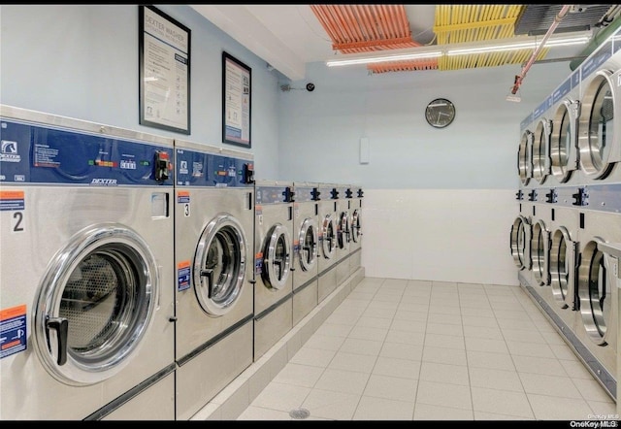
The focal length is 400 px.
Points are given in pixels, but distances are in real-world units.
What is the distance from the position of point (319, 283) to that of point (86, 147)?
10.9 ft

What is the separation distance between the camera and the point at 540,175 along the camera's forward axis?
4.71m

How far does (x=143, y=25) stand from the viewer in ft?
12.5

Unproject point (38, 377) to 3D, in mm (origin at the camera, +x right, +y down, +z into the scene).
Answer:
(-944, 564, 1375)

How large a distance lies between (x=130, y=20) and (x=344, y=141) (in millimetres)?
4082

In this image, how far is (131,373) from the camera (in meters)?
1.80

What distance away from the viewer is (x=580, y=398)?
9.23ft

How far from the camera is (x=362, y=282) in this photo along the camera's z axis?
648 cm

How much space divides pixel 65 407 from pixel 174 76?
3659mm

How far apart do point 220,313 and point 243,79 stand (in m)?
4.33

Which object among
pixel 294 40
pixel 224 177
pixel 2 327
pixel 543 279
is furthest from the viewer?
pixel 294 40

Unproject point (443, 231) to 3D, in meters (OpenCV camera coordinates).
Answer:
(2.22, 0.28, 6.59)

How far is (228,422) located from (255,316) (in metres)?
0.76

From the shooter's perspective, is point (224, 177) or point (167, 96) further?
point (167, 96)

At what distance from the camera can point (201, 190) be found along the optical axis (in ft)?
7.63

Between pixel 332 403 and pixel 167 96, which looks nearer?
pixel 332 403

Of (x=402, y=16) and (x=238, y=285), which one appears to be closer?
(x=238, y=285)

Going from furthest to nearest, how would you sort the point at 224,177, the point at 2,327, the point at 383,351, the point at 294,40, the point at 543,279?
1. the point at 294,40
2. the point at 543,279
3. the point at 383,351
4. the point at 224,177
5. the point at 2,327

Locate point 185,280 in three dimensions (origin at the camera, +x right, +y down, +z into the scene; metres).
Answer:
(-0.69, 0.36, 2.19)

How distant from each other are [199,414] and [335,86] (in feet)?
19.7

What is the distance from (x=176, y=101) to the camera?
4.40m

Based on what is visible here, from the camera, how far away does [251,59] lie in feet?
20.3

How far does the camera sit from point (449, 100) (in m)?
6.43
